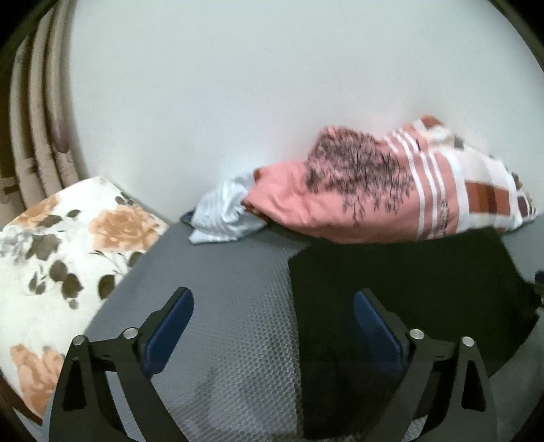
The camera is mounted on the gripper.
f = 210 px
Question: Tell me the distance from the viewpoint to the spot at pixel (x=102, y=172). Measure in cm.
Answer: 46.6 centimetres

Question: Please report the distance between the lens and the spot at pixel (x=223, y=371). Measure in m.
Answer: 0.161 metres

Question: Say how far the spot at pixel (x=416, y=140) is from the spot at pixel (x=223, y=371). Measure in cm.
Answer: 43.5 centimetres

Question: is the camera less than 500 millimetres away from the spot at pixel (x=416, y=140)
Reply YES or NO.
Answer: YES

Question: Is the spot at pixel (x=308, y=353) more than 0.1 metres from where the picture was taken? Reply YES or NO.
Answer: YES

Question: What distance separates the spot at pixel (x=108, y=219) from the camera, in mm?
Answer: 374 millimetres

